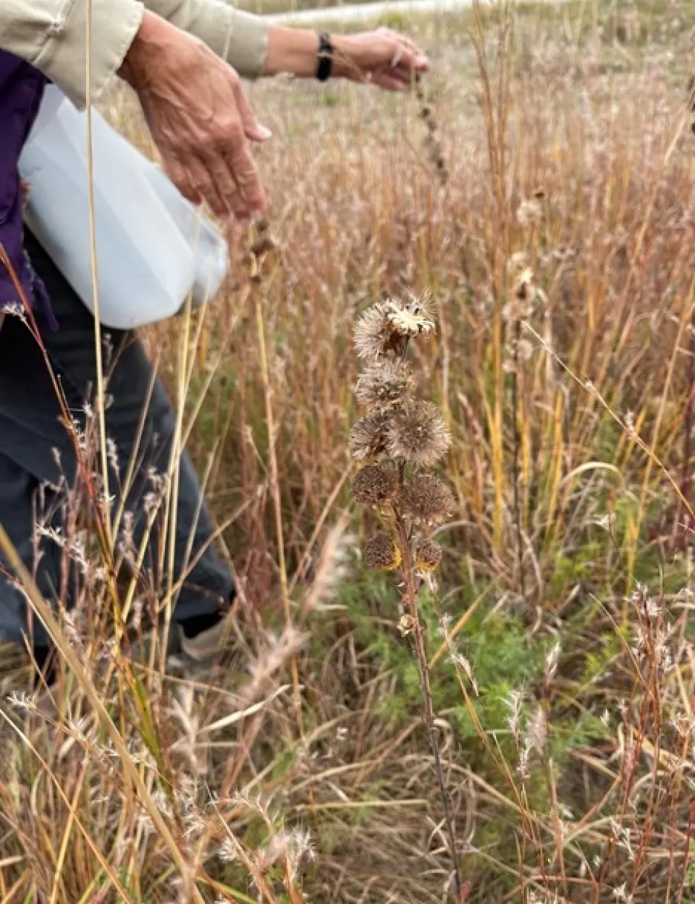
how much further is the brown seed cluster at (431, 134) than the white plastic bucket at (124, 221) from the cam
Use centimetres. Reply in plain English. It's 35 centimeters deeper.
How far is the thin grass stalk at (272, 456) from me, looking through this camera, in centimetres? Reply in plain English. 116 centimeters, roughly.
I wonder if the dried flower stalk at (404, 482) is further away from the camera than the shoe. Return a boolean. False
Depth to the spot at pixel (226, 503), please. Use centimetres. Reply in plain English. It's about 156 centimeters away.
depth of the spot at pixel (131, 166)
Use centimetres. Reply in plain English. Around 118 centimeters.
